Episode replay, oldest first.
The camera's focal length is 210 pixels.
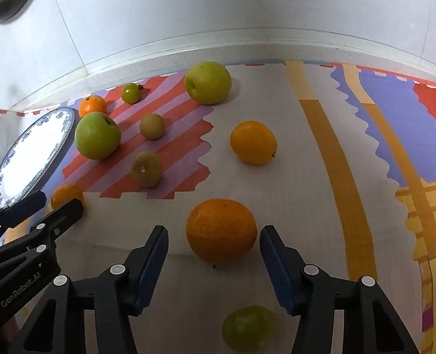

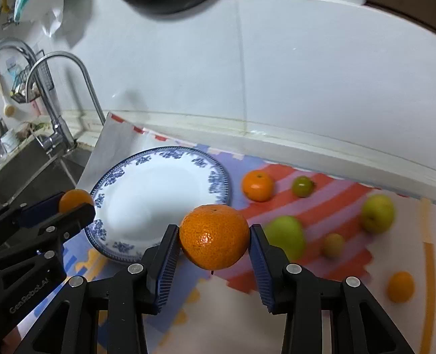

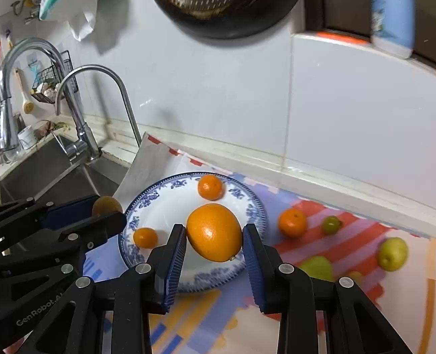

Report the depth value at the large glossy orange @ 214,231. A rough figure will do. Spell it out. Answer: eleven centimetres
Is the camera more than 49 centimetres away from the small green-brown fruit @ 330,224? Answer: no
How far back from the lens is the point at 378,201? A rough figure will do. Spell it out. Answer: twenty-five centimetres
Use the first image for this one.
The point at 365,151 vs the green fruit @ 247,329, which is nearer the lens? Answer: the green fruit @ 247,329
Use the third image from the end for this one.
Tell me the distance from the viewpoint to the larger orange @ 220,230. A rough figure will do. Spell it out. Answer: eleven centimetres
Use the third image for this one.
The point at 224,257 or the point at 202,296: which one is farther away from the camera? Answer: the point at 202,296
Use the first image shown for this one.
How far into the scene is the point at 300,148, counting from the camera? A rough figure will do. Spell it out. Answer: seventeen centimetres
